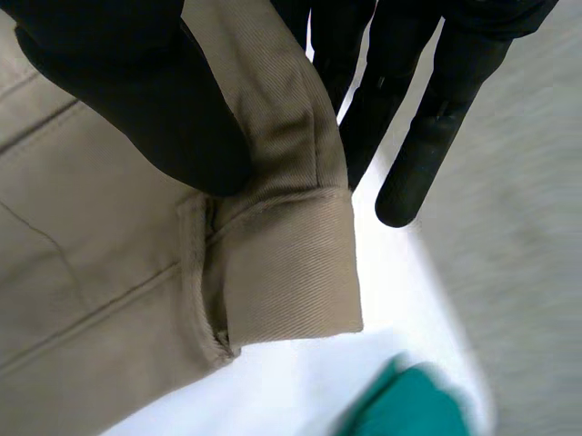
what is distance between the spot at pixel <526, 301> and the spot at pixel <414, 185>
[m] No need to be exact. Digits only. 0.55
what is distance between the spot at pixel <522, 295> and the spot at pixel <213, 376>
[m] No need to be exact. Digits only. 0.51
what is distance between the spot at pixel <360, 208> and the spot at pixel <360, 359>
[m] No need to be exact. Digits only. 0.21
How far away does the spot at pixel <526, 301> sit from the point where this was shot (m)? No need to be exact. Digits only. 0.55
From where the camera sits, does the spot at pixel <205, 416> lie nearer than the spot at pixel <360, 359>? Yep.
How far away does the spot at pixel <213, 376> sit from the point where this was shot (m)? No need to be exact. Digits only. 0.25
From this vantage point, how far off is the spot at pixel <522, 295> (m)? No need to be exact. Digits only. 0.55
